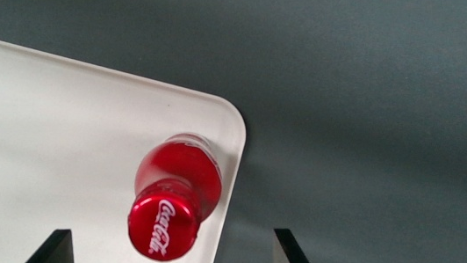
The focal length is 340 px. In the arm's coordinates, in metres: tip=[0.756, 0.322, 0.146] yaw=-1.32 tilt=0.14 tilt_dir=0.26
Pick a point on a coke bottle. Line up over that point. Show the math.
Coke bottle: at (173, 202)
Going straight down, the gripper lands at: (168, 235)
Gap right in the image ~ 0.004 m
Gap up in the image ~ 0.021 m
Image right, in the arm's axes = (cos(yaw), sin(yaw)) = (cos(-1.32), sin(-1.32)) = (0.248, -0.969)
Image up, in the arm's axes = (-sin(yaw), cos(yaw)) = (0.969, 0.248)
Move = gap right * image right + gap up * image up = 0.004 * (0.248, -0.969) + 0.021 * (0.969, 0.248) = (0.021, 0.001) m
Goal = tip + move = (0.756, 0.322) + (0.021, 0.001) = (0.777, 0.323) m
Length of the move = sqrt(0.021**2 + 0.001**2) = 0.021 m
Lined up before moving (within 0.02 m)? 0.021 >= 0.02, so no
